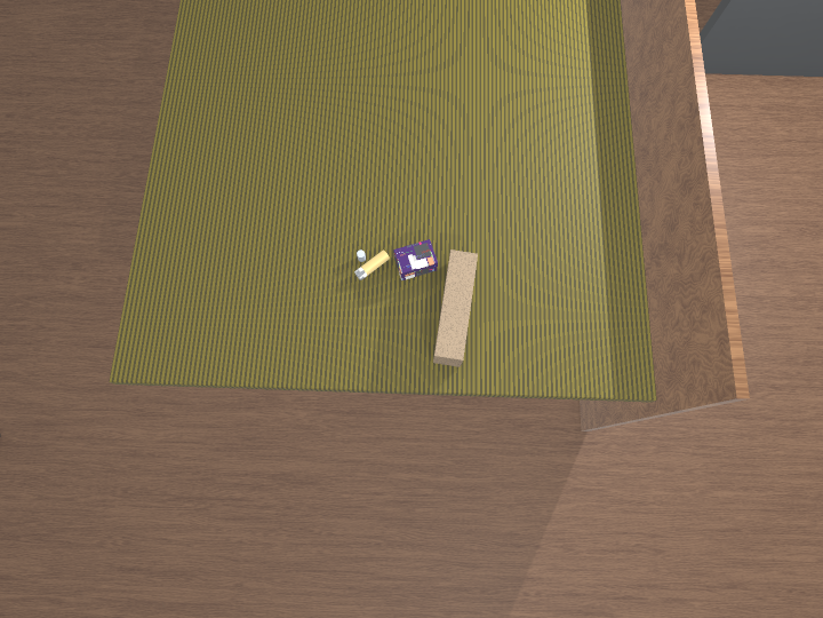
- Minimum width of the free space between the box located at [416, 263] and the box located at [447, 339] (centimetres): 1.9
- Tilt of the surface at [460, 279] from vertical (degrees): 90
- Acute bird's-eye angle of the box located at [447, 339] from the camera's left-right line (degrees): 81
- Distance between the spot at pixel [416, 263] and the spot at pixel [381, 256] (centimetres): 7.4
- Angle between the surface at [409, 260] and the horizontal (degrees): 0
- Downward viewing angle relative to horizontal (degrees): 74
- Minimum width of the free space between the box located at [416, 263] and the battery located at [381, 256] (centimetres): 0.9
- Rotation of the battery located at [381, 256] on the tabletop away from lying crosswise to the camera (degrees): 39
